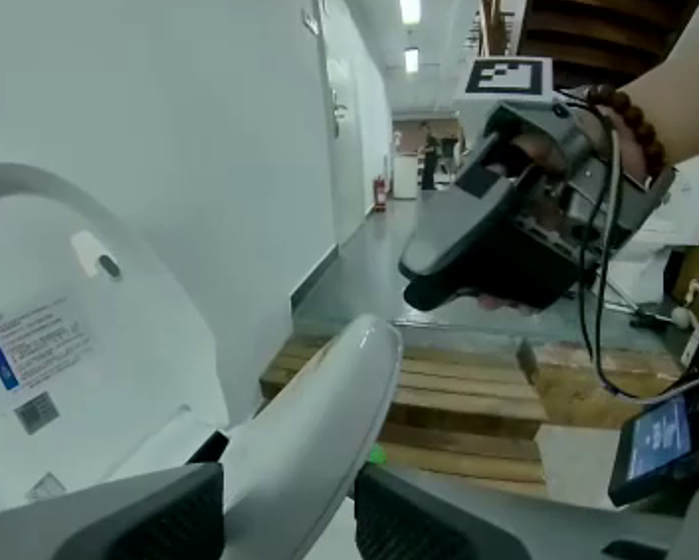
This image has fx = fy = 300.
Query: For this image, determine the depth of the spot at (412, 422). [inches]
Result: 37.0 in
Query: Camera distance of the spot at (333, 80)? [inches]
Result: 69.2 in
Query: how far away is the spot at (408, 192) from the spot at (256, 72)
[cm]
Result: 329.4 cm
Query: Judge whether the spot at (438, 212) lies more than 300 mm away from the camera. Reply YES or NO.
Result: NO
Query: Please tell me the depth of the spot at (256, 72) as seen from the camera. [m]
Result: 0.922 m
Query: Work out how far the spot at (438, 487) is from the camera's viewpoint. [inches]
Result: 2.7 in
